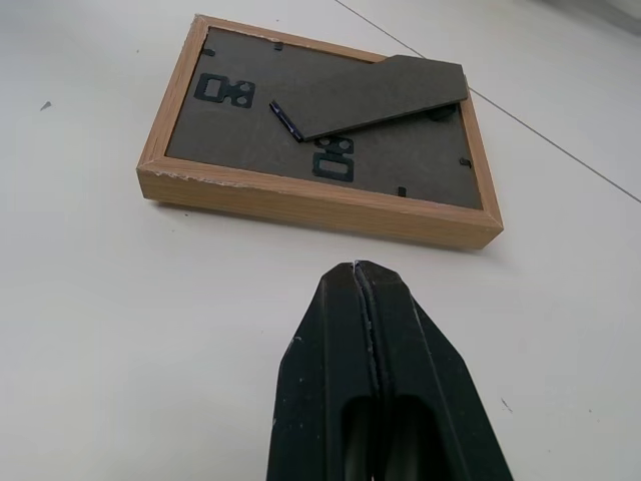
Question: Can you tell how far the point at (455, 215) is from the camera?
Answer: 18.5 cm

Question: Of the point at (264, 172) and the point at (462, 162), which is a longer way from the camera?
Answer: the point at (462, 162)

Question: Guess how far the point at (203, 150) is from the lens.
Answer: 17.5 cm

Question: Find the distance between the point at (438, 154) and the camera.
Answer: 20.8 cm

Question: What depth would a depth sensor at the camera report for the point at (350, 61)?
Answer: 23.5 cm

